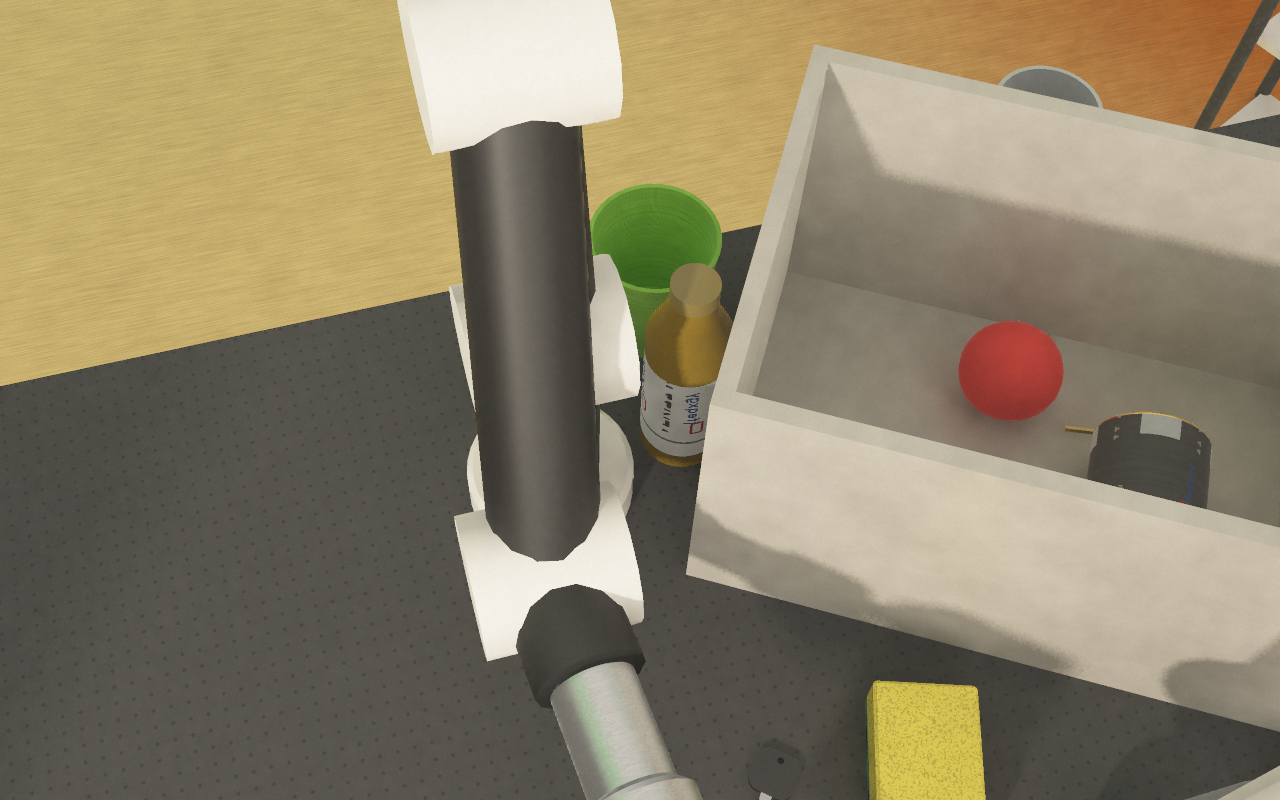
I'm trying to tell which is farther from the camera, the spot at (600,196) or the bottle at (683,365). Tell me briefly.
The spot at (600,196) is the farther one.

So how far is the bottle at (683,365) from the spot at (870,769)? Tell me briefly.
Just about 26.5 cm.

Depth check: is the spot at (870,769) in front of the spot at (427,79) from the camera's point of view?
no

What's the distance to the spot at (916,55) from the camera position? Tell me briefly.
It's roughly 226.7 cm from the lens.

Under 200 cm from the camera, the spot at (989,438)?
yes

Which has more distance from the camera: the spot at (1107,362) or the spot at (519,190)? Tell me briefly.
Probably the spot at (1107,362).

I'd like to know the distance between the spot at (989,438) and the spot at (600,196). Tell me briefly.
I'd say 119.3 cm.

